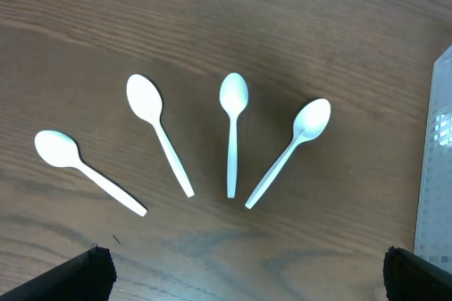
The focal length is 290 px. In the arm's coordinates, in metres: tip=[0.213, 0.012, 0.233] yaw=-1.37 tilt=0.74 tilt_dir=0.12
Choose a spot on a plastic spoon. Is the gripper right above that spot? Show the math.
Plastic spoon: pixel (145, 98)
Where the gripper would land: (227, 251)
Gap right in the picture ≈ -0.107 m
Gap up in the picture ≈ 0.179 m
Picture right, in the arm's axes = (cos(yaw), sin(yaw)) = (cos(-1.37), sin(-1.37)) = (0.199, -0.980)
Picture up, in the arm's axes = (-sin(yaw), cos(yaw)) = (0.980, 0.199)
Move = gap right * picture right + gap up * picture up = -0.107 * (0.199, -0.980) + 0.179 * (0.980, 0.199) = (0.154, 0.140) m
Goal = tip + move = (0.213, 0.012) + (0.154, 0.140) = (0.367, 0.152) m
Length of the move = sqrt(0.154^2 + 0.140^2) = 0.208 m
Lined up (within 0.02 m)? 0.208 >= 0.02, so no
